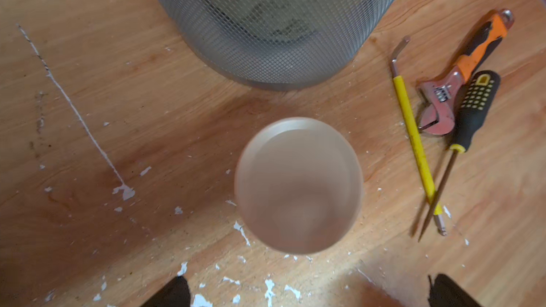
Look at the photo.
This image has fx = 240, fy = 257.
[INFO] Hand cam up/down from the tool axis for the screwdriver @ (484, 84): Up
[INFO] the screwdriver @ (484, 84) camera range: 0.263 m
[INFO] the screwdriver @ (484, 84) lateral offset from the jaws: 0.190 m right
